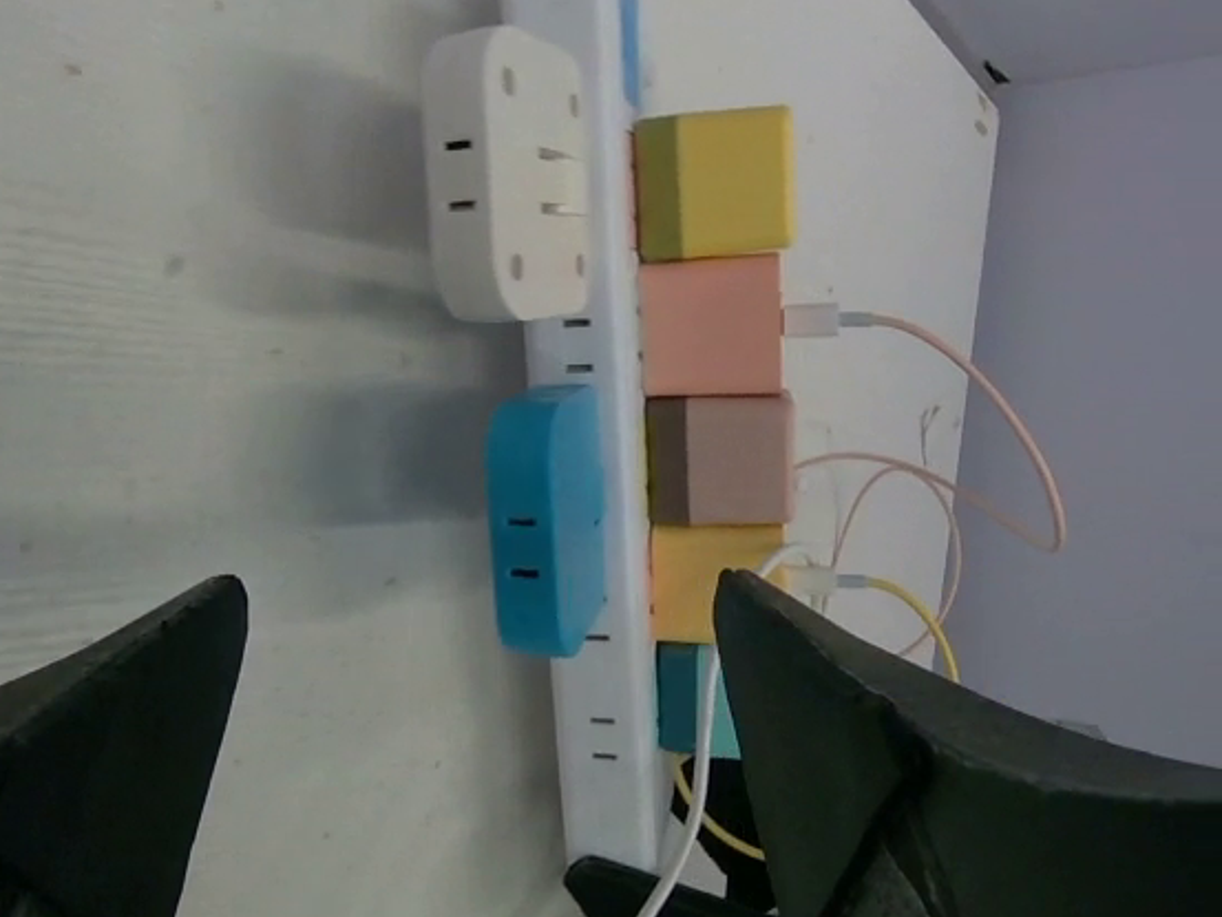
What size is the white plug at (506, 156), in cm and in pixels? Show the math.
Real size ≈ 6.4 cm
Edge pixels: (498, 27), (518, 320)
Apparent size = sqrt((518 - 498)^2 + (320 - 27)^2) = 294 px
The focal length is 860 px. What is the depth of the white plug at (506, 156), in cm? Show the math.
Depth = focal length * real size / apparent size = 860 * 6.4 / 294 = 18.7 cm
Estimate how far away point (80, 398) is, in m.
0.19
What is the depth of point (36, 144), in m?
0.18
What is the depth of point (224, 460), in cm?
21.8
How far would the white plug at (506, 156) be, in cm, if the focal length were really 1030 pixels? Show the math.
Depth = focal length * real size / apparent size = 1030 * 6.4 / 294 = 22.4 cm
